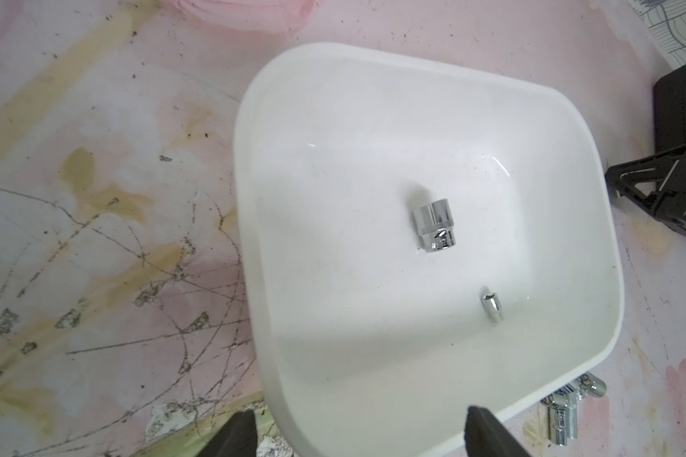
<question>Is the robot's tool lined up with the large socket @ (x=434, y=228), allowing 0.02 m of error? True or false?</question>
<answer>false</answer>
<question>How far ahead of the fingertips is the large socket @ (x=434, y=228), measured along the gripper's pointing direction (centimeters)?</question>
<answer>I'd say 13.2 cm.</answer>
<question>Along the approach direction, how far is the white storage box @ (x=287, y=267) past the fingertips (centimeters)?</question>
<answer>8.9 cm in the pointing direction.</answer>
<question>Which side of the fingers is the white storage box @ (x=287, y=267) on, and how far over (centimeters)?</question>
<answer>Looks like 4.1 cm left.</answer>
